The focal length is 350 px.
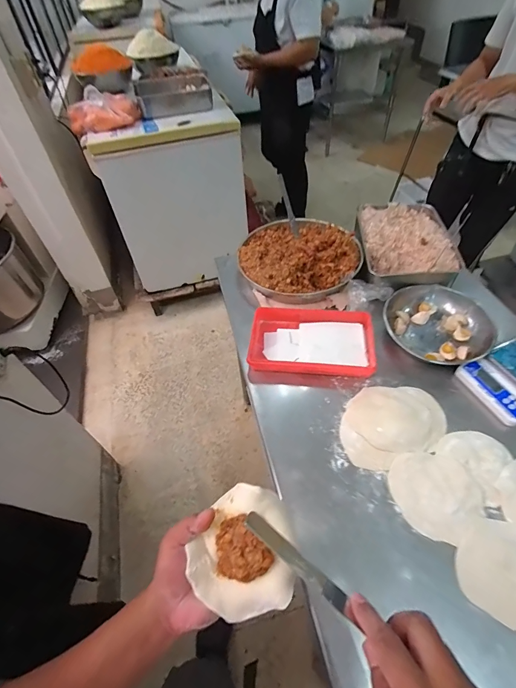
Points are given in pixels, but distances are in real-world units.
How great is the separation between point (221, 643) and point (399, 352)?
1130 mm

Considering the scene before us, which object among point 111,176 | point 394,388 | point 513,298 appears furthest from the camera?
point 513,298

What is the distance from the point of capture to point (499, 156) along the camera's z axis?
1432mm

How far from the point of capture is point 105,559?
1215 millimetres

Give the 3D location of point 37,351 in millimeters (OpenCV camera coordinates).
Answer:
(-1278, 44, 2015)

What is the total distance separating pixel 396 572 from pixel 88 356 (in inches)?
76.72

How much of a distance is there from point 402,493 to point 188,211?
169.3 cm

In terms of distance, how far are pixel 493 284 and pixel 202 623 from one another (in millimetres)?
2415

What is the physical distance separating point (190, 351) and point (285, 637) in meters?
1.380

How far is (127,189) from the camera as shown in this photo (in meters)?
1.657

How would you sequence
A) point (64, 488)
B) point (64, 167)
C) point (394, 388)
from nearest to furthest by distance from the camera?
point (394, 388), point (64, 488), point (64, 167)

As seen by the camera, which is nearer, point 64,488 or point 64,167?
point 64,488

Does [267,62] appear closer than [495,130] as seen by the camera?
No

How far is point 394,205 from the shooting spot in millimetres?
1115

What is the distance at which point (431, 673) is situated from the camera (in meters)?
0.259

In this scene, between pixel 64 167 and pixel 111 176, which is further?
pixel 64 167

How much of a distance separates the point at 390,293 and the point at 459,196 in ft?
3.282

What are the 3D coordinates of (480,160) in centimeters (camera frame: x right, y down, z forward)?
(93.0, -76.8, 145.8)

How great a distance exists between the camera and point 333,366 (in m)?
0.814

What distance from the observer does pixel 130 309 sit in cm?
228.2

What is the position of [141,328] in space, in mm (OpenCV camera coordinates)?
(-738, -97, 2197)

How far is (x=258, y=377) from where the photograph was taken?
0.822m

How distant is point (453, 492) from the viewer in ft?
2.017
